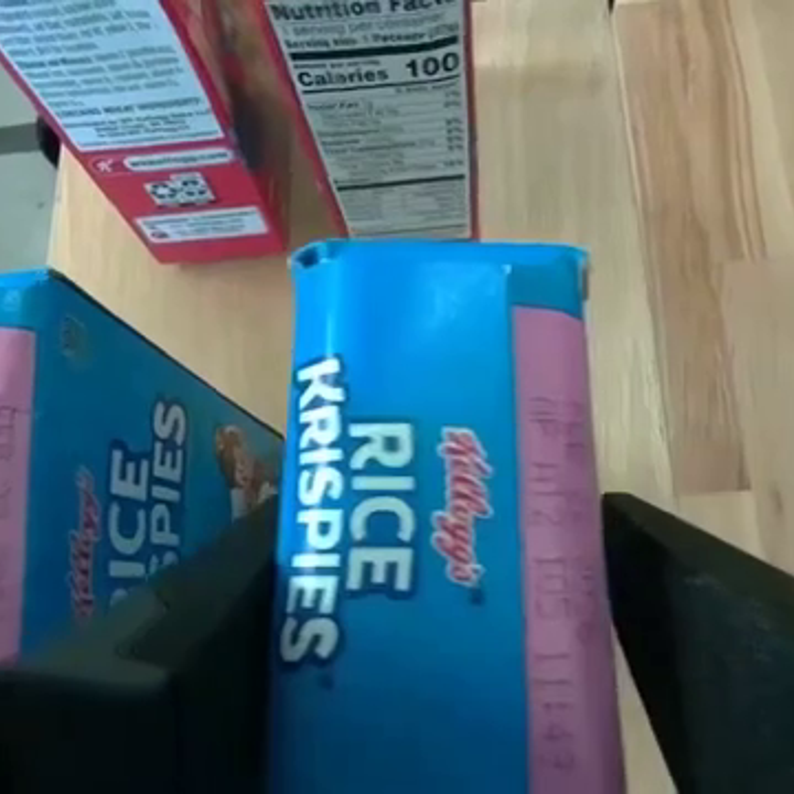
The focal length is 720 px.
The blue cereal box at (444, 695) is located 38 mm from the end effector's fingertips.
